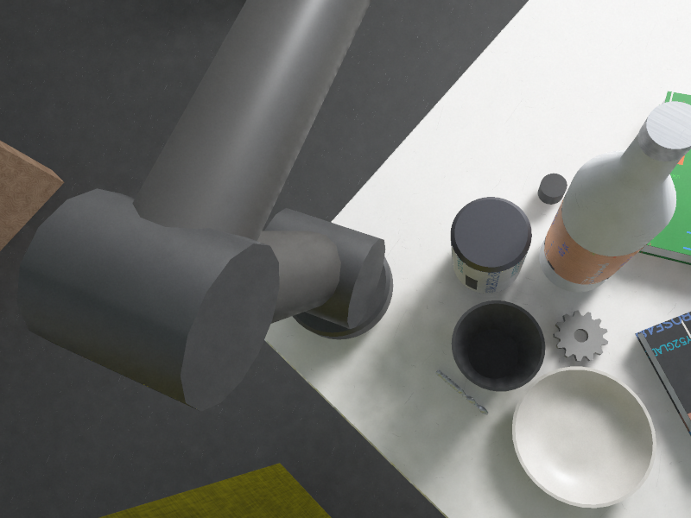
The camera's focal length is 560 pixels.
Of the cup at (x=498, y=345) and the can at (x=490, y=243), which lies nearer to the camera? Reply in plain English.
That's the can.
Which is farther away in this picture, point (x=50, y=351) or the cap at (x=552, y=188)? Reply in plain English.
That would be point (x=50, y=351).
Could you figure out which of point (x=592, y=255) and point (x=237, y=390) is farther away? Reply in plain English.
Point (x=237, y=390) is deeper.
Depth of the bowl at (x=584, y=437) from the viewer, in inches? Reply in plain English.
Maybe 21.9 inches.
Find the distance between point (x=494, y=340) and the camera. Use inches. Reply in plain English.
The camera is 23.5 inches from point (x=494, y=340).
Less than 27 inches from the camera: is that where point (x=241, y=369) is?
Yes.
